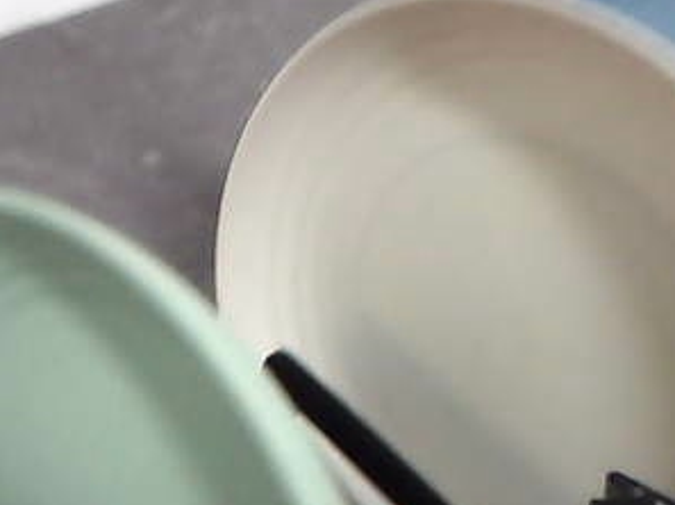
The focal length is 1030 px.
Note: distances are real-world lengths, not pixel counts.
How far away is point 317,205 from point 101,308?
134 mm

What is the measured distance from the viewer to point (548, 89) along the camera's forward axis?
0.28m

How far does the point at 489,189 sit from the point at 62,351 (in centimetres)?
13.5

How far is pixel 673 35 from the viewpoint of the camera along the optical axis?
419 millimetres

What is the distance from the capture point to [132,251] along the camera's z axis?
0.643ft

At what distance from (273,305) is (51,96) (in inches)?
10.39

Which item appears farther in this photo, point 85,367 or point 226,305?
point 226,305

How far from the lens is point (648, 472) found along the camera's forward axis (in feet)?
0.94

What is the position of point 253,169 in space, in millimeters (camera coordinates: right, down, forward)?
(-28, -28, 344)

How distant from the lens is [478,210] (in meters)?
0.31

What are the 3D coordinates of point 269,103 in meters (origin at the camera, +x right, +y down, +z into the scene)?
(-0.022, -0.047, 0.329)

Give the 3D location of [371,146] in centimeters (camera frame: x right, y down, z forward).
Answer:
(1.0, -3.3, 32.7)

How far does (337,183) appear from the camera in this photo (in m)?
0.34

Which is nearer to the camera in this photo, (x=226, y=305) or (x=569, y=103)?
(x=569, y=103)

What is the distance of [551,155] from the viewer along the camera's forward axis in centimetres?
28.7

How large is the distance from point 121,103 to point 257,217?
24.3 centimetres

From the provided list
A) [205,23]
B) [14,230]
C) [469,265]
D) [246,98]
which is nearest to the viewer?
[14,230]

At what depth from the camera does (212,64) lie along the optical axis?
0.60 meters

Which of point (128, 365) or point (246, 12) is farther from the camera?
point (246, 12)

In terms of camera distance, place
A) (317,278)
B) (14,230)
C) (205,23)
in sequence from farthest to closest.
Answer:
(205,23) > (317,278) > (14,230)

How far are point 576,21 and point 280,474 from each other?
0.14 metres

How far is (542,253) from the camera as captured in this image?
30.1 cm

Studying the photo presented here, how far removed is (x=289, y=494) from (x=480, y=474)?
0.16 m
